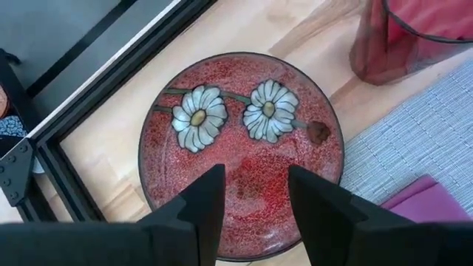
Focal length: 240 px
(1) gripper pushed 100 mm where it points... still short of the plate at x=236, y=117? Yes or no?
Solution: yes
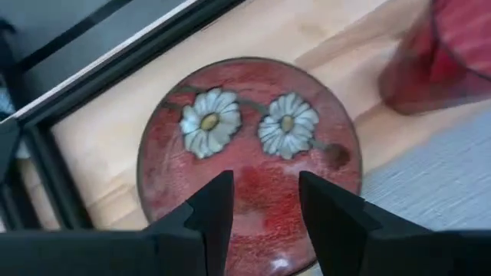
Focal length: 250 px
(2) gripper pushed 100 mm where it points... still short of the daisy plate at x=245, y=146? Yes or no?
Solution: yes
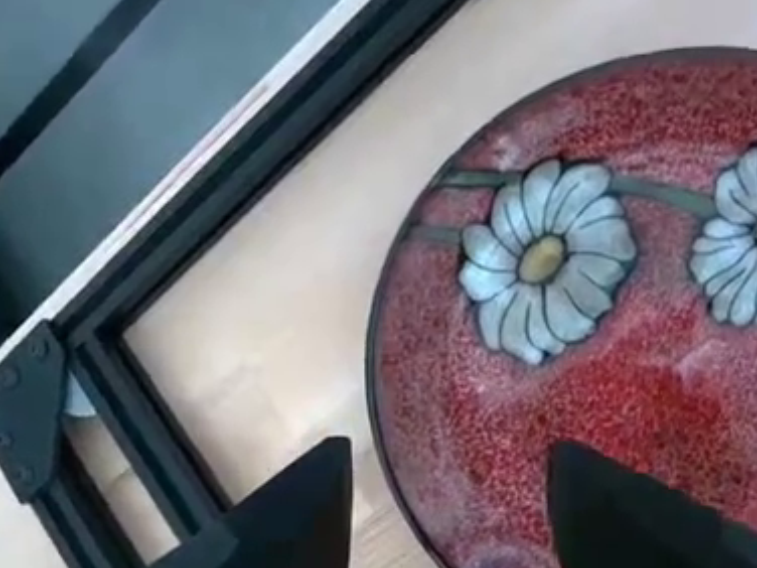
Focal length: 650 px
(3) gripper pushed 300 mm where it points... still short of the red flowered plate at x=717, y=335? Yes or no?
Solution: no
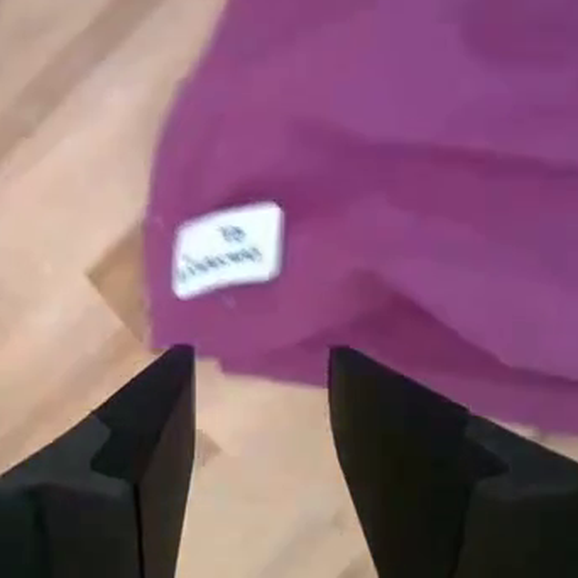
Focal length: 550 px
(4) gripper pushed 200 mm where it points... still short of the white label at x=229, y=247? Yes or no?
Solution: no
